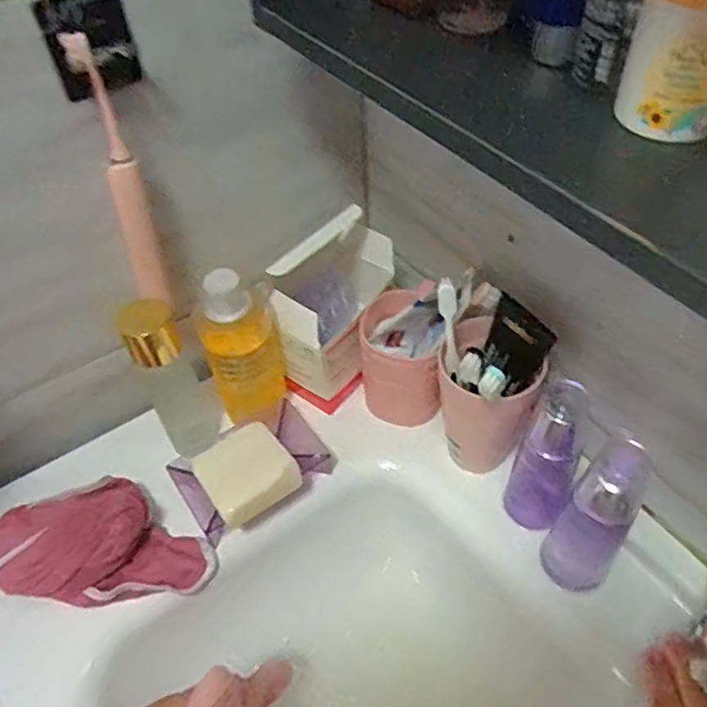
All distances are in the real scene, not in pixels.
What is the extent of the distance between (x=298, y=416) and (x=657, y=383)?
309mm

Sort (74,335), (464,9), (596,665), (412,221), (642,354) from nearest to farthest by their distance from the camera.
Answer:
(464,9) → (642,354) → (596,665) → (74,335) → (412,221)

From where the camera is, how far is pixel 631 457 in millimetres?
404

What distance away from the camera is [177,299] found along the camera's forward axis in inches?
23.40

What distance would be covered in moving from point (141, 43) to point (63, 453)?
37.8 cm

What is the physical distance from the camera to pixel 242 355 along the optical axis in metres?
0.54

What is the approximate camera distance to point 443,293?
476 mm

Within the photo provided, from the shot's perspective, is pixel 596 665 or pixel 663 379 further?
pixel 596 665

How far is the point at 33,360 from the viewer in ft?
1.85

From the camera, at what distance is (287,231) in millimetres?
625

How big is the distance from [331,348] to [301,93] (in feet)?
0.73

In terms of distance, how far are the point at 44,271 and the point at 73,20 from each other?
20.2 cm

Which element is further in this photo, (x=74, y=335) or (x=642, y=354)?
(x=74, y=335)

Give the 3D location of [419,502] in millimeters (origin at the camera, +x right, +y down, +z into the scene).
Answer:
(62, 140, 593)

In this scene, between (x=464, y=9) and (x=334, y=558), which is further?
(x=334, y=558)

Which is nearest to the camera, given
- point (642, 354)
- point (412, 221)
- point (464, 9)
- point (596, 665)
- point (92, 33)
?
point (464, 9)

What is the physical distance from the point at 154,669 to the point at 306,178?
44.6cm

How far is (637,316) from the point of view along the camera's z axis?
45.9 cm

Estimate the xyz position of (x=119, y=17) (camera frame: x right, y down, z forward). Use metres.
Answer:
(-0.157, -0.224, 0.423)

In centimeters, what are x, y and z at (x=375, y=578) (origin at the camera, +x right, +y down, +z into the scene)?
(2.0, 20.6, 58.2)

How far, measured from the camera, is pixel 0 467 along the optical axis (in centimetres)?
58.6

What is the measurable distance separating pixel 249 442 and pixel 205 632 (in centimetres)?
16.2

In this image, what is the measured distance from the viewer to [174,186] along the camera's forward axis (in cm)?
52.4
